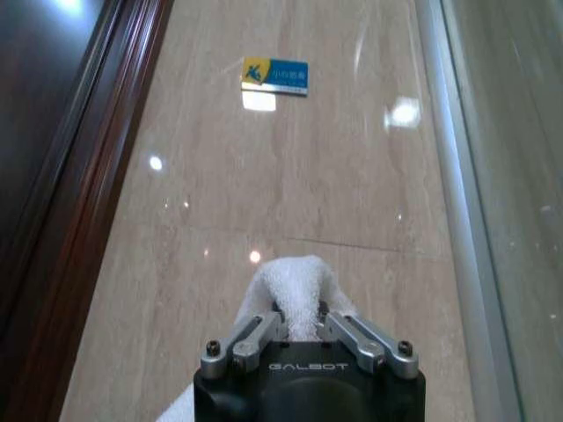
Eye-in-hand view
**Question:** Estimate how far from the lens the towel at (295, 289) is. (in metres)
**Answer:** 0.185 m

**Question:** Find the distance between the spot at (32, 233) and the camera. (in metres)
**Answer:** 0.494 m

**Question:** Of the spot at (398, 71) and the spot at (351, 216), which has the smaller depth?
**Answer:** the spot at (351, 216)

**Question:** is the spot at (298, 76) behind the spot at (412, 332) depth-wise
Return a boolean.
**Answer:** true

